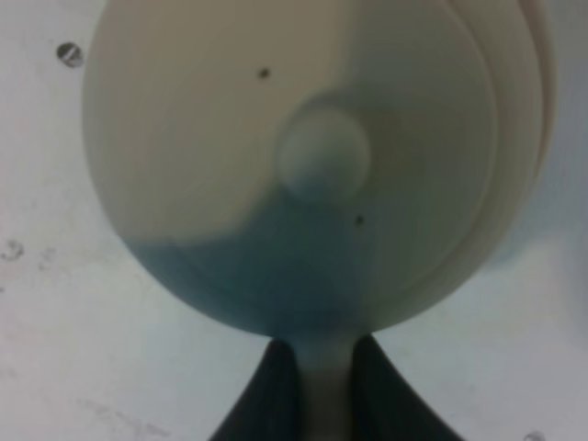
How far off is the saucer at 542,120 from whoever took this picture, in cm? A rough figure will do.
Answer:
15 cm
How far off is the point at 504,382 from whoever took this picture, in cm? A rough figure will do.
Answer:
18 cm
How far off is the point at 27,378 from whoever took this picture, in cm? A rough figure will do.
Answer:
17 cm
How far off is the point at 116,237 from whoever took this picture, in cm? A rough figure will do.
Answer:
16 cm
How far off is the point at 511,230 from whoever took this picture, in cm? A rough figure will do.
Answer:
16 cm
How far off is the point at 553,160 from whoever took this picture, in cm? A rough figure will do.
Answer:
16 cm
